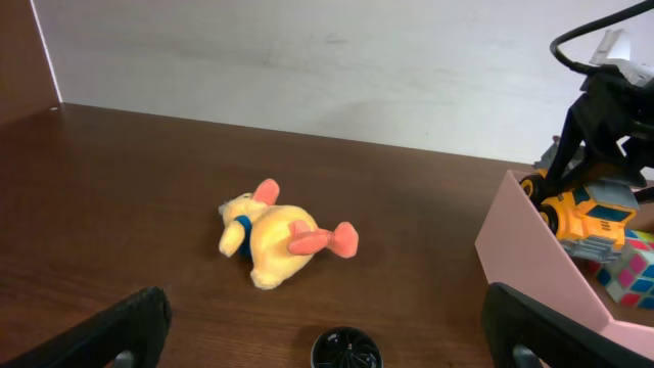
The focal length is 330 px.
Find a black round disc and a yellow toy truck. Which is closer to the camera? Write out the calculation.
Black round disc: pixel (343, 348), depth ≈ 24.3 cm
Yellow toy truck: pixel (587, 215), depth ≈ 27.2 cm
Depths: 24.3 < 27.2
Closer: black round disc
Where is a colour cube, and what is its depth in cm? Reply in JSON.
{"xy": [625, 275], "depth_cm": 32.7}
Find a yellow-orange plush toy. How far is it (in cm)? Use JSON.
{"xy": [276, 234], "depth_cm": 29.8}
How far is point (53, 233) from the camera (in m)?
0.340
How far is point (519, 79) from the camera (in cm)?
54.2
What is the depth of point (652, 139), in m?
0.217
